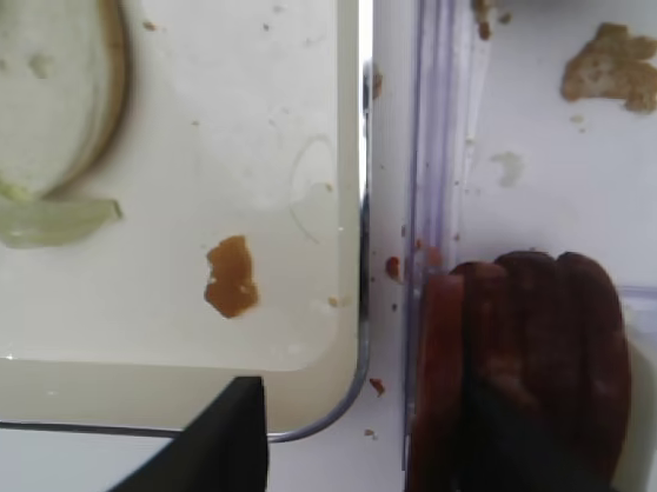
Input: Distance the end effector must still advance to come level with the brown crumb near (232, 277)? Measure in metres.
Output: The brown crumb near (232, 277) is 0.060 m ahead.
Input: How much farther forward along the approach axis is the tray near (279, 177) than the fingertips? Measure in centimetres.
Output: It's 6.2 cm.
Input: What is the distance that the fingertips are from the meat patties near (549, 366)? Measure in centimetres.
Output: That's about 4.0 cm.
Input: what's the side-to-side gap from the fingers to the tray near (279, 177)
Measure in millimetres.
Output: Something like 24 mm to the left.
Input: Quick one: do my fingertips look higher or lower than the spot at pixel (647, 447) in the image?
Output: The fingertips are higher in the image.
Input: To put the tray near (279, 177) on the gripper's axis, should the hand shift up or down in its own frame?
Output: It's up.
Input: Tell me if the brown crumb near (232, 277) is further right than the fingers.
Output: No.
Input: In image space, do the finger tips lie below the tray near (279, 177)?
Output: Yes.
